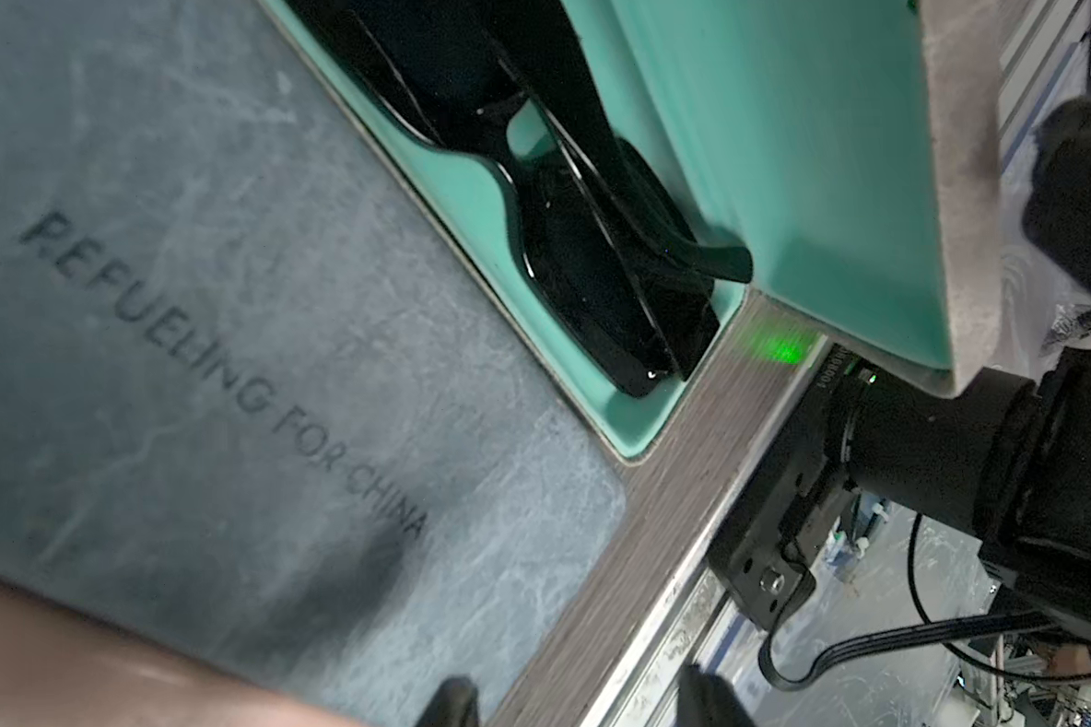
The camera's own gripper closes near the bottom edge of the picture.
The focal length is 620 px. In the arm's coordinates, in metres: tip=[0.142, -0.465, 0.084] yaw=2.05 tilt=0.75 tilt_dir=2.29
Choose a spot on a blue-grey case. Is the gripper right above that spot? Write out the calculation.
Blue-grey case: at (99, 263)
Going straight down, the gripper lands at: (464, 612)
Gap right in the image ≈ -0.044 m
Gap up in the image ≈ 0.067 m
Image right, in the arm's axes = (cos(yaw), sin(yaw)) = (cos(2.05), sin(2.05)) = (-0.461, 0.887)
Image up, in the arm's axes = (-sin(yaw), cos(yaw)) = (-0.887, -0.461)
Move = gap right × image right + gap up × image up = -0.044 × (-0.461, 0.887) + 0.067 × (-0.887, -0.461) = (-0.039, -0.070) m
Goal = tip + move = (0.142, -0.465) + (-0.039, -0.070) = (0.103, -0.535) m
Distance to move = √((-0.039)² + (-0.070)²) = 0.080 m
Lined up (within 0.02 m)? 0.080 ≥ 0.02, so no
